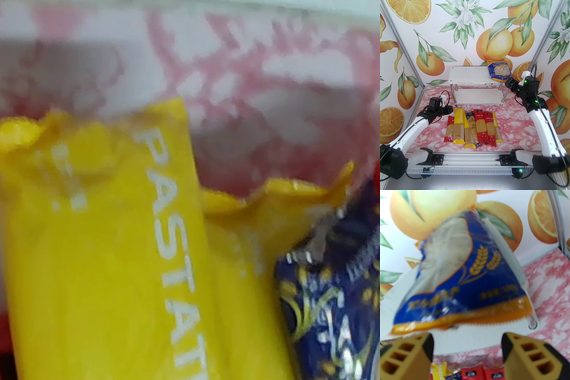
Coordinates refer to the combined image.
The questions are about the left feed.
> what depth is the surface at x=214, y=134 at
31.5 centimeters
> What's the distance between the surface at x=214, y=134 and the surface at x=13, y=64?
10.7 centimeters
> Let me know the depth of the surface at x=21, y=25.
26.5 centimeters
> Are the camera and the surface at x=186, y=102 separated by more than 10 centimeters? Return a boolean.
True
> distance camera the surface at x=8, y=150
19.5 centimeters
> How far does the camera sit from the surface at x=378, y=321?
24.5 centimeters
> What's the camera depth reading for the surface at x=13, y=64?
26.2 centimeters
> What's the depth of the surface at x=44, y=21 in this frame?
27.1 centimeters
